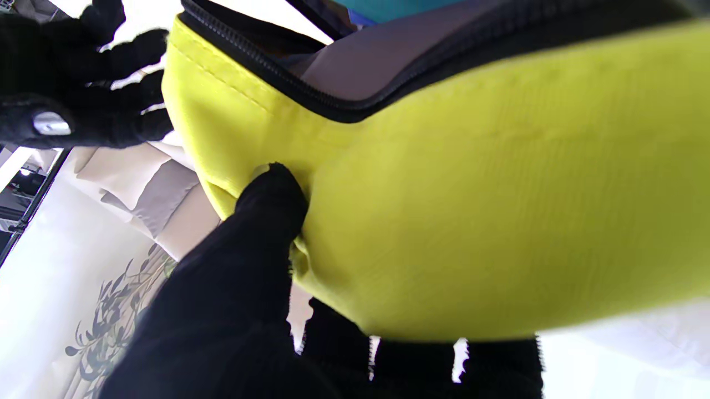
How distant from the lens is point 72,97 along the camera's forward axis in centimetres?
17.7

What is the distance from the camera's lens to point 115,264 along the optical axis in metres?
0.73

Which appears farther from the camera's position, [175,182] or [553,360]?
[175,182]

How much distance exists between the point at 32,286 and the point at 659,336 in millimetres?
1258

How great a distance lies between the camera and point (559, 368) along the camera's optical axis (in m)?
0.42

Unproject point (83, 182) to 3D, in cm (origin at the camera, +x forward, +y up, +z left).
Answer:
(83.0, 6.3, 70.7)

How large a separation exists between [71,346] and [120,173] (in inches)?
17.08

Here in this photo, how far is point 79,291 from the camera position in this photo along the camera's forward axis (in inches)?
28.34

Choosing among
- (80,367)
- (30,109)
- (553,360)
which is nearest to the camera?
(30,109)

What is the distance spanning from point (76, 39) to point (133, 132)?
7.3 centimetres

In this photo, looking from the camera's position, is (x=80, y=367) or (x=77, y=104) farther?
(x=80, y=367)

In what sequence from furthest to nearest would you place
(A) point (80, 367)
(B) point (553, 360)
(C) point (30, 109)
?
(A) point (80, 367) > (B) point (553, 360) > (C) point (30, 109)

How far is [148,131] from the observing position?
7.44 inches

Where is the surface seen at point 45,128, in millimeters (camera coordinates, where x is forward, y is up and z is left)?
(162, 42, 160)

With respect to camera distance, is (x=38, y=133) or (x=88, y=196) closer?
(x=38, y=133)

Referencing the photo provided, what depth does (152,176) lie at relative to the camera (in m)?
0.81

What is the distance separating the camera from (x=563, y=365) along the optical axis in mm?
422

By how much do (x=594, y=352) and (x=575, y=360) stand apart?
0.090 ft

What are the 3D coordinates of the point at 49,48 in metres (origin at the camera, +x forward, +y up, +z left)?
(0.177, 0.094, 0.174)

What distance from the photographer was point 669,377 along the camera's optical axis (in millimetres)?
385

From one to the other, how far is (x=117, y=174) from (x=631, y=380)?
1.13 metres

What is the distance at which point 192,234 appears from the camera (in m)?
0.68

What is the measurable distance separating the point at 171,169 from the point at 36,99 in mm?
707
